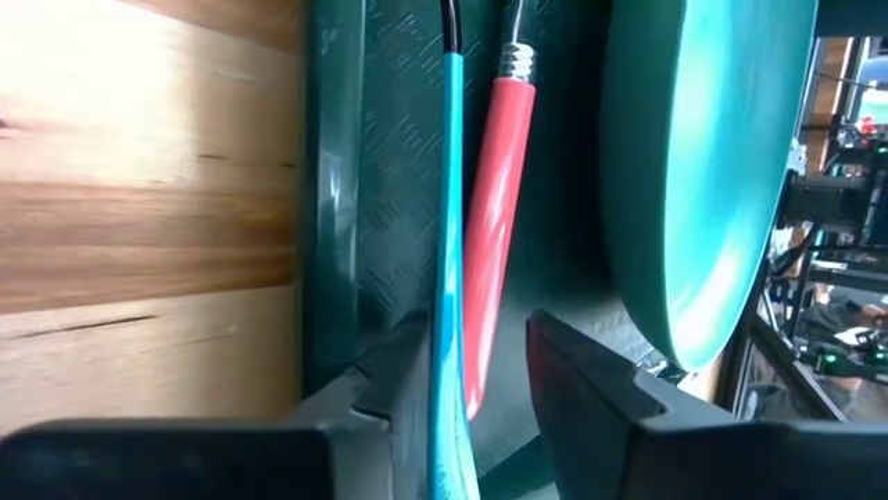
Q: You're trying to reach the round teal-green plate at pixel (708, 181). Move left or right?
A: right
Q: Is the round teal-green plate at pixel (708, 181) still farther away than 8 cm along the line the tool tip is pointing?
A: yes
